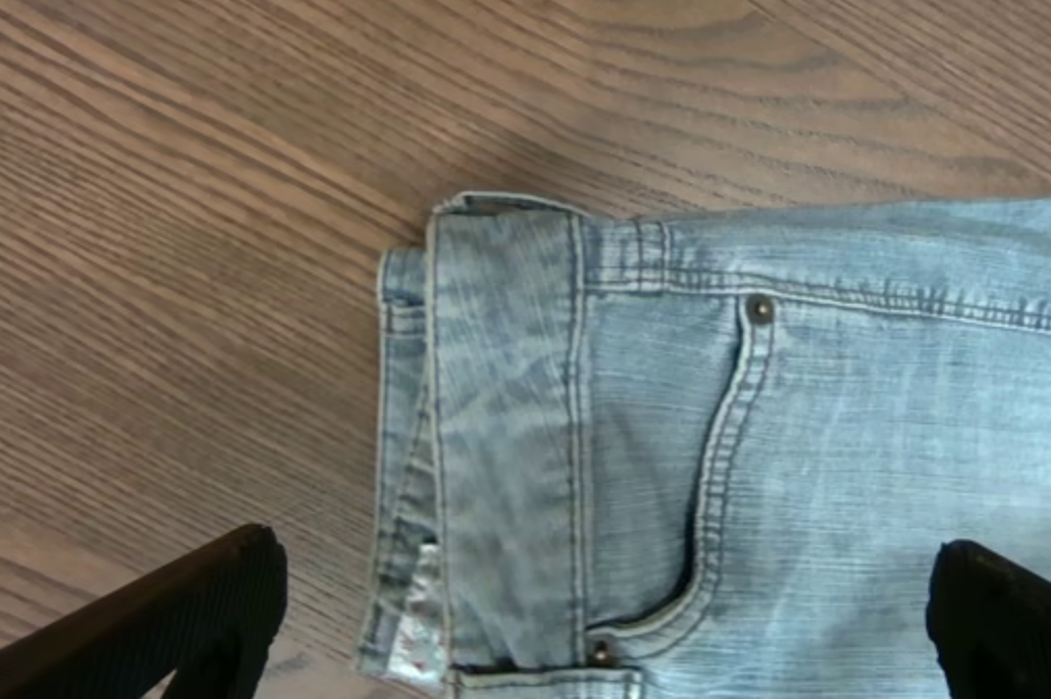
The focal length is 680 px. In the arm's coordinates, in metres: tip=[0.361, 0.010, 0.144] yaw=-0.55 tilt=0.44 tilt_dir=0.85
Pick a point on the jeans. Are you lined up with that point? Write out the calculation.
Jeans: at (723, 404)
Spot straight below the gripper: (575, 413)
Gap right in the image ≈ 0.054 m
Gap up in the image ≈ 0.002 m
Image right, in the arm's axes = (cos(yaw), sin(yaw)) = (cos(-0.55), sin(-0.55)) = (0.853, -0.523)
Image up, in the arm's axes = (-sin(yaw), cos(yaw)) = (0.523, 0.853)
Move = gap right * image right + gap up * image up = 0.054 * (0.853, -0.523) + 0.002 * (0.523, 0.853) = (0.047, -0.027) m
Target = tip + move = (0.361, 0.010) + (0.047, -0.027) = (0.408, -0.017) m
Distance to move = sqrt(0.047^2 + (-0.027)^2) = 0.054 m
Lined up (within 0.02 m)? 0.054 >= 0.02, so no
